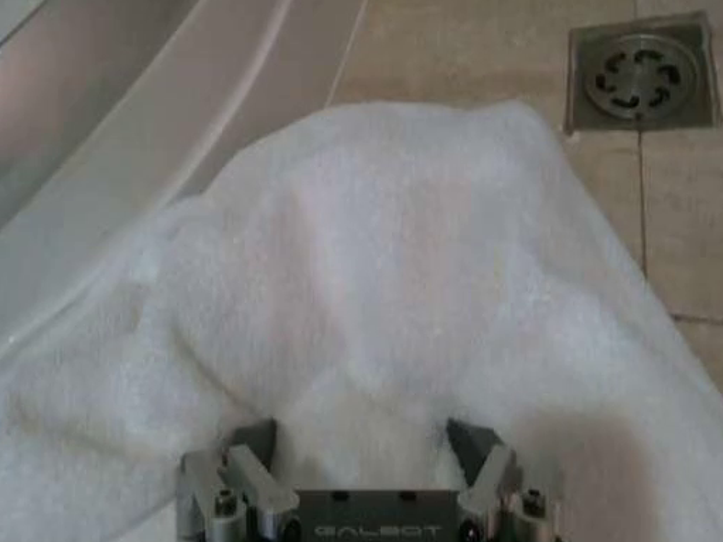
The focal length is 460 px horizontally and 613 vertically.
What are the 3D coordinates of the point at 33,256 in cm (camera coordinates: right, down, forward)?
(-24.4, -0.8, 32.7)

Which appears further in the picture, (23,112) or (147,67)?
(147,67)

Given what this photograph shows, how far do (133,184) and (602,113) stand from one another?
1.316ft

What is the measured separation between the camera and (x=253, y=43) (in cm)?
42.6

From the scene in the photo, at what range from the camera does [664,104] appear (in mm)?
402

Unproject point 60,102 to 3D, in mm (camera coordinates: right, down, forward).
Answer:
(-213, -89, 314)

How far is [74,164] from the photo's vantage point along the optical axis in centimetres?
32.9

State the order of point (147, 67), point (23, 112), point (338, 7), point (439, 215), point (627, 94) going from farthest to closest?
point (338, 7) → point (627, 94) → point (147, 67) → point (23, 112) → point (439, 215)

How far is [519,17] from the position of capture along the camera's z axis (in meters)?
0.496

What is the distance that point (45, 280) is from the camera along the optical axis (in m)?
0.336

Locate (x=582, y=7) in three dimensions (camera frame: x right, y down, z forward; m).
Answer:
(0.224, -0.201, 0.480)

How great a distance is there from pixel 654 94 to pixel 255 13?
35.8 cm

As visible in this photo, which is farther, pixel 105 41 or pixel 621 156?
pixel 621 156

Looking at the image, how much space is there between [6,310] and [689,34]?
59.7cm

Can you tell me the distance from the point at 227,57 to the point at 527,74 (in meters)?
0.286

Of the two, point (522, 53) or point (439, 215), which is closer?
point (439, 215)

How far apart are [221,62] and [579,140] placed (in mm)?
316

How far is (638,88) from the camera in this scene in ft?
1.367

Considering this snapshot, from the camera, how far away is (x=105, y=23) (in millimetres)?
321

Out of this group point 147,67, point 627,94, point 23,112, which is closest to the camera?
point 23,112

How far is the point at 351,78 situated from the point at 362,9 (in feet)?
0.321

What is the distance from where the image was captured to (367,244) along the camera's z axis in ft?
0.812

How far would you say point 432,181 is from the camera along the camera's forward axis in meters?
0.255
